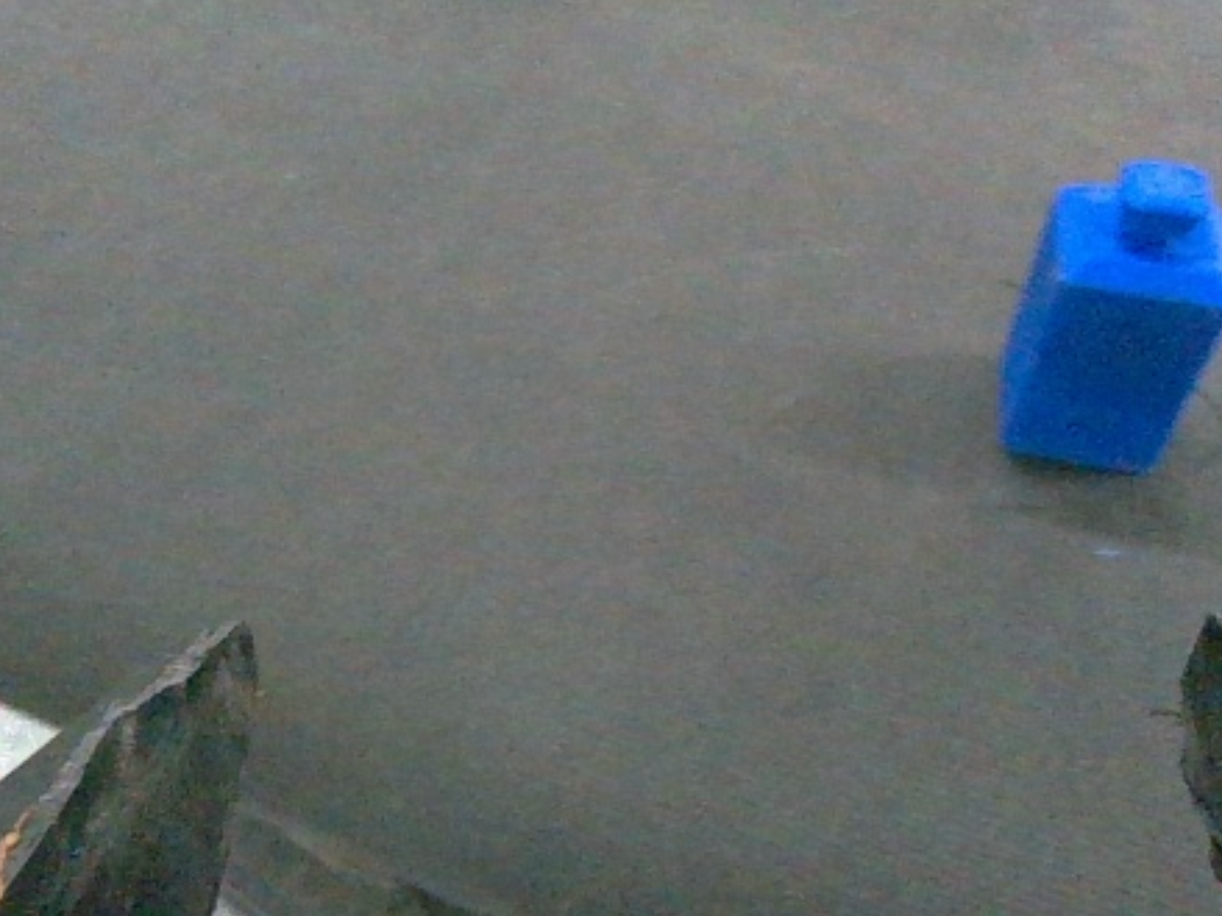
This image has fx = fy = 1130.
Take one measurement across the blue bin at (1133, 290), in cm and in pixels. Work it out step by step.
Actual size ≈ 9.1 cm
Endpoints: (1076, 462), (1175, 166)
Size in the image = sqrt((1175 - 1076)^2 + (462 - 166)^2) = 312 px
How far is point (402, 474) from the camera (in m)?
0.348
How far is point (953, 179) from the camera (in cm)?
45.4
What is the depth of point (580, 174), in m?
0.460
